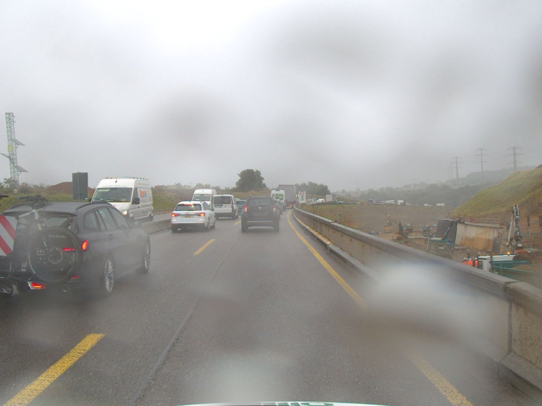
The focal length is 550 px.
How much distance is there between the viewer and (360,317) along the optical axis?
23.9ft

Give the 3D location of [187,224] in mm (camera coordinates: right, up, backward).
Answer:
(-3826, -919, -24965)

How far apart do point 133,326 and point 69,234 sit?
1.41 m

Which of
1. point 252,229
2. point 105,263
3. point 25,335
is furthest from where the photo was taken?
point 252,229

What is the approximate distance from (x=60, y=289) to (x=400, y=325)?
171 inches

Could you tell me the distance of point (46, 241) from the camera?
6864 mm

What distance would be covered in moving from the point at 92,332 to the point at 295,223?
24310mm

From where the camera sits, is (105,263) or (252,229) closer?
(105,263)

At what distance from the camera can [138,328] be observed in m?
7.01

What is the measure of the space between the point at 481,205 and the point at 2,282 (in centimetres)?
549

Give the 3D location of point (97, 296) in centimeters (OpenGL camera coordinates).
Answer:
(-233, -120, -730)

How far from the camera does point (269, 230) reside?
82.2 ft

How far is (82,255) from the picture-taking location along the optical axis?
22.6 ft

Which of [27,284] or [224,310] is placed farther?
[224,310]

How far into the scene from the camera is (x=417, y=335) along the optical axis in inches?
270

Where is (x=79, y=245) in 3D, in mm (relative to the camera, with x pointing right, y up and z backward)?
(-2561, -544, -7256)

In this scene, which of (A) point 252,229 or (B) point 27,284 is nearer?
(B) point 27,284

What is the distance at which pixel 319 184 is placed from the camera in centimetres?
3105

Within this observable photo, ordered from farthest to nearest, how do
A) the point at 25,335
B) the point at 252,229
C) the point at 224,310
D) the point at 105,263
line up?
1. the point at 252,229
2. the point at 224,310
3. the point at 105,263
4. the point at 25,335

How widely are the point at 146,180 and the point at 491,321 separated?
80.1ft

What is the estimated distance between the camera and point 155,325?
711 centimetres

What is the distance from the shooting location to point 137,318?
7.13 meters

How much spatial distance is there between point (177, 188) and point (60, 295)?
1832 cm
